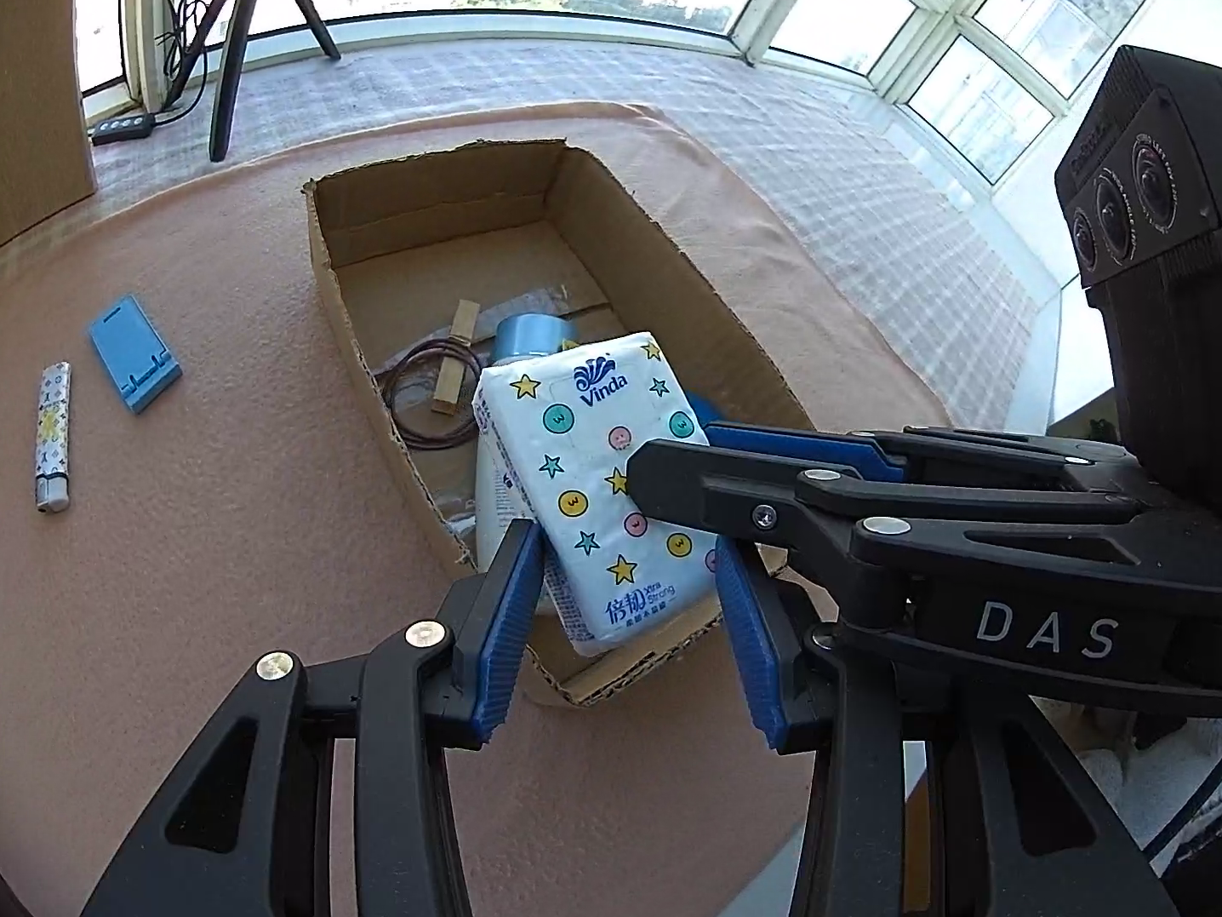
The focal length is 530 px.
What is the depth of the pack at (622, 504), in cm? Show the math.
Real span ≈ 7.2 cm
Edges: (548, 351), (674, 613)
Apparent span = √((674 - 548)² + (613 - 351)²) = 291 px
Depth = focal length × real span / apparent span = 530 × 7.2 / 291 = 13.1 cm
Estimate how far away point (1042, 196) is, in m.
1.03
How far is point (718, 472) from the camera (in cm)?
10.8
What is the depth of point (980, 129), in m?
1.10
